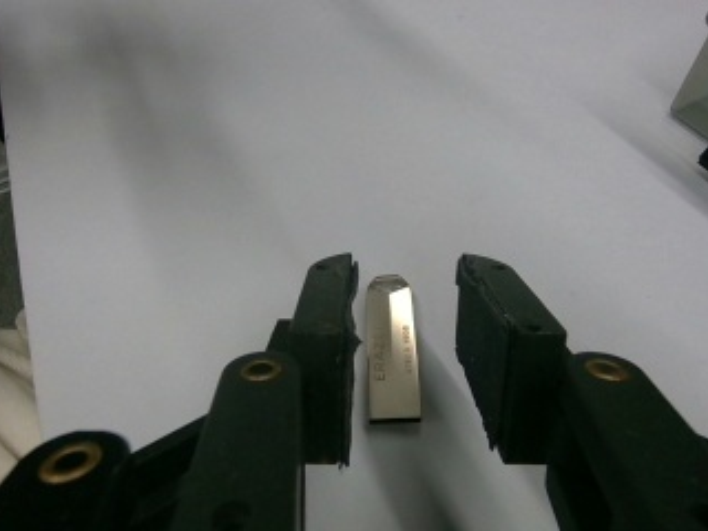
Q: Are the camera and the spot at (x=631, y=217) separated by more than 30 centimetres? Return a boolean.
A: false
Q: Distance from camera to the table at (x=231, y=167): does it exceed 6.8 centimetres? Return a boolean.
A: true
